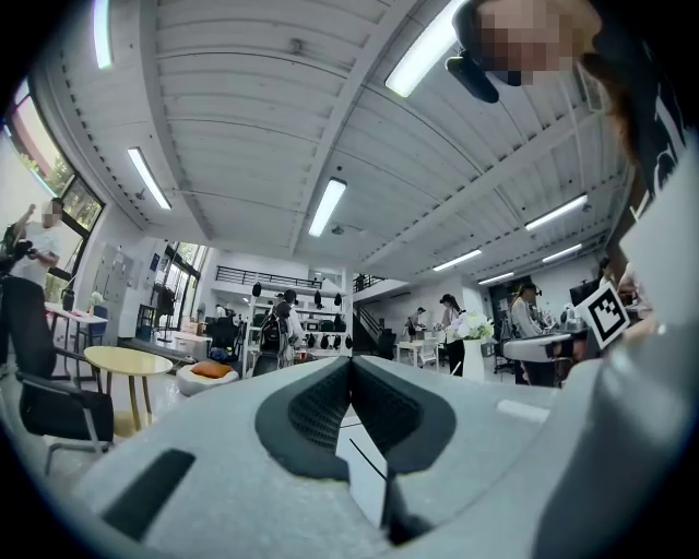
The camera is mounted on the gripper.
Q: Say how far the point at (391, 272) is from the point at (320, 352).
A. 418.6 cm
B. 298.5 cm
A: B. 298.5 cm
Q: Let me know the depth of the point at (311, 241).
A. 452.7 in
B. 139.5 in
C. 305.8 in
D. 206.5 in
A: B. 139.5 in
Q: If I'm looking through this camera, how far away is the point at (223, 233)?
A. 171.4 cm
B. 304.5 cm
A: B. 304.5 cm
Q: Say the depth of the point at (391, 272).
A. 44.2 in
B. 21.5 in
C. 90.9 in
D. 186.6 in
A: D. 186.6 in
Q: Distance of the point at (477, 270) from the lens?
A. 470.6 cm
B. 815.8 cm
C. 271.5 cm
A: A. 470.6 cm
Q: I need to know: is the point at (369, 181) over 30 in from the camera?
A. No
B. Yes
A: B. Yes
